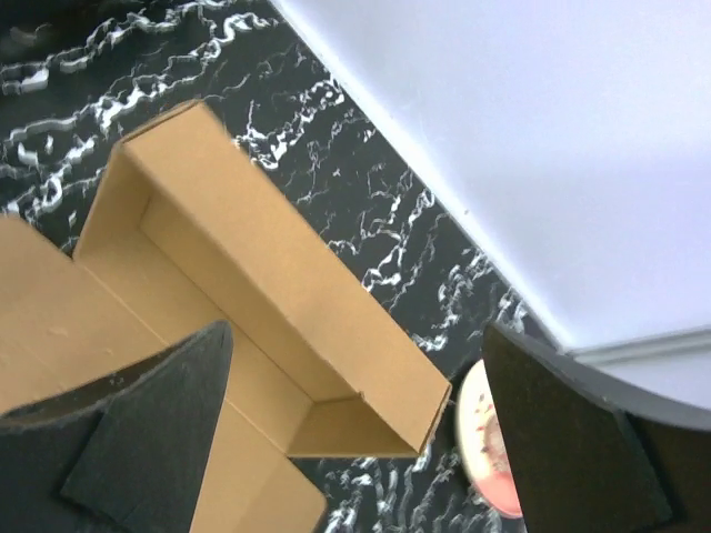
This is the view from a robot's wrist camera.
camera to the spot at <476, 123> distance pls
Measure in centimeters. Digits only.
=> 61.7
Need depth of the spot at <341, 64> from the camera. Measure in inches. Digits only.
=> 24.9
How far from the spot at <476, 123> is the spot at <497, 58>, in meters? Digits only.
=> 0.093
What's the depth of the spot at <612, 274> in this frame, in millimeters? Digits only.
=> 682
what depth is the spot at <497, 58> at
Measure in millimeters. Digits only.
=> 547
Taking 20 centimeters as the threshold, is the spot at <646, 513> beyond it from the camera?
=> no
